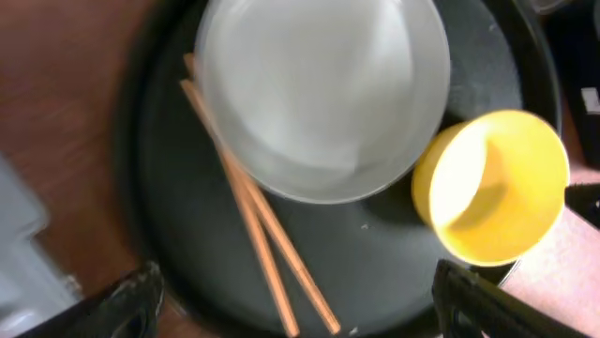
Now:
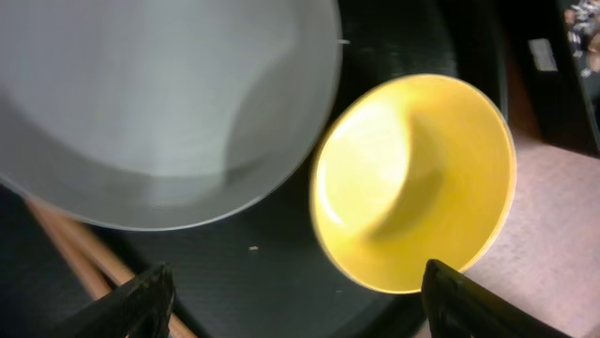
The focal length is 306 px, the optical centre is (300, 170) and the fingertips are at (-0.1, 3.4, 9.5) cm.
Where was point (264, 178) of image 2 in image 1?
[384, 175]
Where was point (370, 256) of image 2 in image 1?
[454, 237]
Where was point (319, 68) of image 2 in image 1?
[432, 102]
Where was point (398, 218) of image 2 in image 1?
[470, 215]
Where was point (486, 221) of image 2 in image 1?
[540, 224]
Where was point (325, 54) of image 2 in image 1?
[438, 93]
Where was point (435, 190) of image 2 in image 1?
[500, 197]
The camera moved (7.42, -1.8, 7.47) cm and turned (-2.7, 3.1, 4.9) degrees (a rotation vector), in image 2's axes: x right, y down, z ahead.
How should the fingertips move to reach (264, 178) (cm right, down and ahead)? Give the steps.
In image 1: (384, 175)
Lens distortion: small
Corrected for the turn = (384, 175) rotated by (2.7, -3.1, -4.9) degrees = (366, 154)
Parallax in x = 366 − 264 = 102 px
Pixels from centre = 366 − 300 = 66 px
Depth = (focal length × move right − pixels from centre × move ahead) / parallax = (306 × 7.42 − 66 × 7.47) / 102 = (2270.52 − 493.02) / 102 = 1777.5 / 102 = 17.4 cm
Right of the camera = (x − centre x) × depth / focal length = (264 − 300) × 17.4 / 306 = -2.0 cm
Down from the camera = (y − centre y) × depth / focal length = (178 − 170) × 17.4 / 306 = 0.5 cm
Offset = (right, down, depth) − fingertips = (-2.0, 0.5, 17.4) − (-0.1, 3.4, 9.5) = (-1.9, -2.9, 7.9) cm
Between the fingers? no
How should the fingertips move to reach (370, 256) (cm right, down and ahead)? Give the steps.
In image 1: (454, 237)
Lens distortion: small
Corrected for the turn = (454, 237) rotated by (2.7, -3.1, -4.9) degrees = (437, 208)
Parallax in x = 437 − 370 = 67 px
Pixels from centre = 437 − 300 = 137 px
Depth = (focal length × move right − pixels from centre × move ahead) / parallax = (306 × 7.42 − 137 × 7.47) / 67 = (2270.52 − 1023.39) / 67 = 1247.13 / 67 = 18.6 cm
Right of the camera = (x − centre x) × depth / focal length = (370 − 300) × 18.6 / 306 = 4.3 cm
Down from the camera = (y − centre y) × depth / focal length = (256 − 170) × 18.6 / 306 = 5.2 cm
Offset = (right, down, depth) − fingertips = (4.3, 5.2, 18.6) − (-0.1, 3.4, 9.5) = (4.4, 1.8, 9.1) cm
Between the fingers? no
